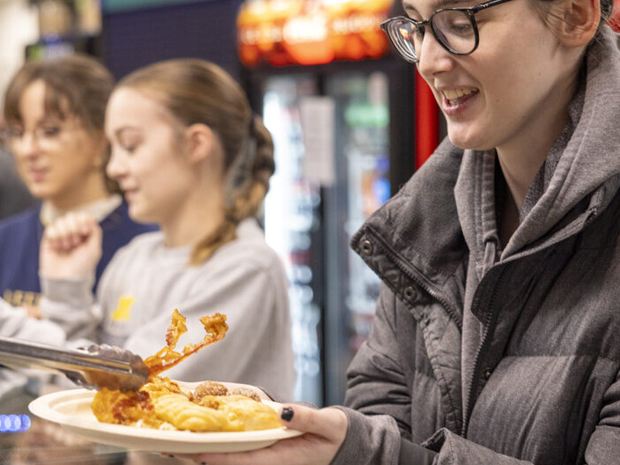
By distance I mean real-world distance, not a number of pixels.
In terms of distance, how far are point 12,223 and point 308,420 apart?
7.74 ft

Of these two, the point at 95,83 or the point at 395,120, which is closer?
the point at 95,83

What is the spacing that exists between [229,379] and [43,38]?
607 cm

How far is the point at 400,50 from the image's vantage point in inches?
65.4

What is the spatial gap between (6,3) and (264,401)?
8700 mm

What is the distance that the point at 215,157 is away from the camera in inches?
108

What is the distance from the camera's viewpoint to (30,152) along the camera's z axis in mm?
3216

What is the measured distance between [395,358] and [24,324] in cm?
110

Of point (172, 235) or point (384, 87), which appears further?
point (384, 87)

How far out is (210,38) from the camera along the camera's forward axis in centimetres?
592

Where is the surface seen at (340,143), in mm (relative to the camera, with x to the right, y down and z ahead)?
(153, -453, 5487)

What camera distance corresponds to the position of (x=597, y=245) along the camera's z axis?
148 cm

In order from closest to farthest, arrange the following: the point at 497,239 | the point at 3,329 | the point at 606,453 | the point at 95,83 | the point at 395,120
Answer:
the point at 606,453 → the point at 497,239 → the point at 3,329 → the point at 95,83 → the point at 395,120

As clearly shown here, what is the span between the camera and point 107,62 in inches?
262

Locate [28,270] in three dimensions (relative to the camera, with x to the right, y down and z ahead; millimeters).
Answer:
(-868, 118, 3306)

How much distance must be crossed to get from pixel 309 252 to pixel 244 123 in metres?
2.90

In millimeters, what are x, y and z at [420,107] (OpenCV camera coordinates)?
(478, -540, 4701)

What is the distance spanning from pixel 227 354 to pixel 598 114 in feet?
3.74

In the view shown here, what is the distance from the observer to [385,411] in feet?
5.62

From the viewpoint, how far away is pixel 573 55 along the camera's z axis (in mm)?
1541

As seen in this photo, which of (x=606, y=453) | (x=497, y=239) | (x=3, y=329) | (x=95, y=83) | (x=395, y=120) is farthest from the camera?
(x=395, y=120)

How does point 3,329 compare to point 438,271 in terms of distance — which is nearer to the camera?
point 438,271

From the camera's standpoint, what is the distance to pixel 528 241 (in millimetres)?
1494
